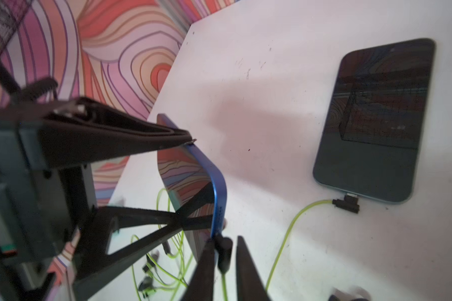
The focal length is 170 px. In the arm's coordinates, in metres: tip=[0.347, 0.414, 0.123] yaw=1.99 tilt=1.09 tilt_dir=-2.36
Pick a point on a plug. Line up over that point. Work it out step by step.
Plug: at (224, 255)
Spot straight below the gripper: (227, 246)
Offset right in the image: about -0.001 m
Offset up in the image: about -0.004 m
Image right, in the arm's axes = (cos(yaw), sin(yaw)) = (cos(1.99), sin(1.99)) = (-0.407, 0.913)
Image up, in the arm's axes = (-sin(yaw), cos(yaw)) = (-0.913, -0.407)
Move = offset right * image right + offset up * image up = -0.001 * (-0.407, 0.913) + (-0.004) * (-0.913, -0.407) = (0.004, 0.001) m
Target = tip + move = (0.347, 0.414) + (0.004, 0.001) = (0.351, 0.415) m
Distance to move = sqrt(0.004^2 + 0.001^2) = 0.004 m
Lined up before the move (within 0.02 m)? 0.004 < 0.02, so yes
